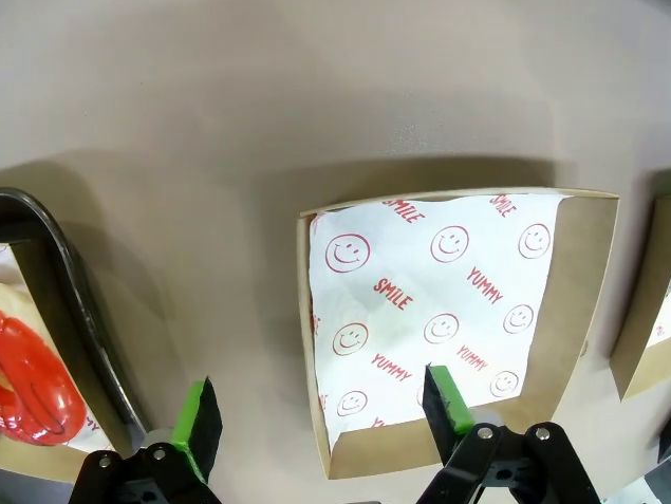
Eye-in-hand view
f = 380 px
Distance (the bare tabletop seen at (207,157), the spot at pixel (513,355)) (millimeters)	183
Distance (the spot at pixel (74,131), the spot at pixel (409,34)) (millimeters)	134
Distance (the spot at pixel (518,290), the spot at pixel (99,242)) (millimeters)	194
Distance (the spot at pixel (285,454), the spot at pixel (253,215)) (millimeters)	148
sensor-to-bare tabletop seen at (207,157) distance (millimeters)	134
